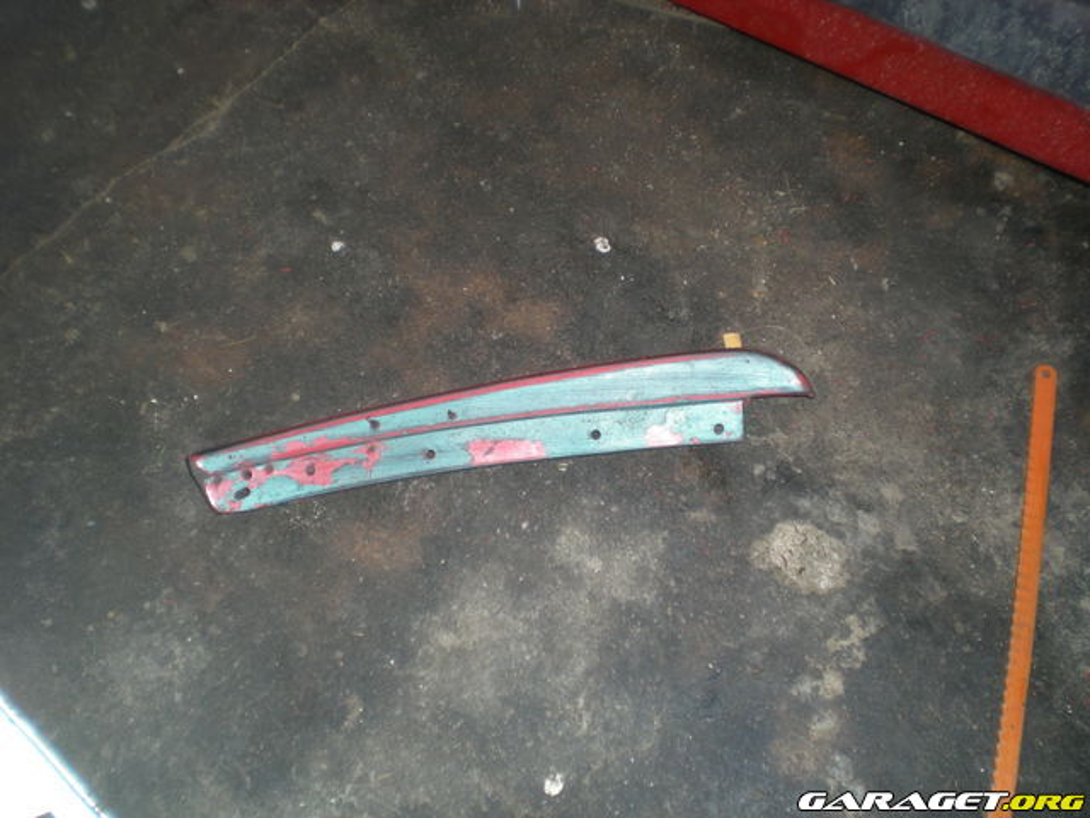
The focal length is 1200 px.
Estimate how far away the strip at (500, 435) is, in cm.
68.4
